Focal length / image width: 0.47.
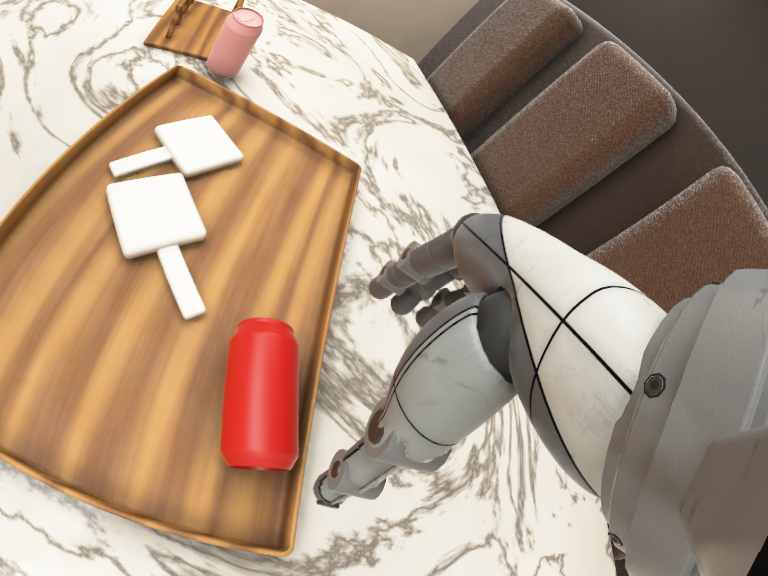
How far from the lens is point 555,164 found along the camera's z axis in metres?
0.787

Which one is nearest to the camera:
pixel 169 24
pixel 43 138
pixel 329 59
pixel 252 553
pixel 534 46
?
pixel 252 553

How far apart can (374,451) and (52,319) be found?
290mm

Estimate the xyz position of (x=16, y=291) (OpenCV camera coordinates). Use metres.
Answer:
(-0.310, 0.003, 0.189)

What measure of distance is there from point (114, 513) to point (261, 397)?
14.5cm

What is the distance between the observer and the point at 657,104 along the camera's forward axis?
576mm

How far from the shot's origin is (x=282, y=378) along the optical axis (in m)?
0.260

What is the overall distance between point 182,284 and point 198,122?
23.6cm

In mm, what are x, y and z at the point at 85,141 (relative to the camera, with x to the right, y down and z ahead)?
(-323, -158, 271)

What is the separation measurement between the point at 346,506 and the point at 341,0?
2.058m

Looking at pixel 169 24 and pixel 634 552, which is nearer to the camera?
pixel 634 552

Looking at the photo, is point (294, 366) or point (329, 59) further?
point (329, 59)

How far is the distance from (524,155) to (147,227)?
2.884 feet

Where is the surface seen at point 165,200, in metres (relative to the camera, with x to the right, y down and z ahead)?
(-0.223, -0.089, 0.312)

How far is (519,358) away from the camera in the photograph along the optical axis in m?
0.072

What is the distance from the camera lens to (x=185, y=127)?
0.369m

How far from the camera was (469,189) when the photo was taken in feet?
2.755

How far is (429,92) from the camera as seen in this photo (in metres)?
1.095

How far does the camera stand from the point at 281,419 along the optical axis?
0.796ft

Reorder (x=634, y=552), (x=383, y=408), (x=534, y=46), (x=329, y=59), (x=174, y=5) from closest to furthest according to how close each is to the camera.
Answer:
(x=634, y=552) → (x=383, y=408) → (x=174, y=5) → (x=329, y=59) → (x=534, y=46)

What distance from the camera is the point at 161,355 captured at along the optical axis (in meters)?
0.260

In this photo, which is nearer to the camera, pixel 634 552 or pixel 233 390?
pixel 634 552

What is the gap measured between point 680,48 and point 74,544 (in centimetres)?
192.6
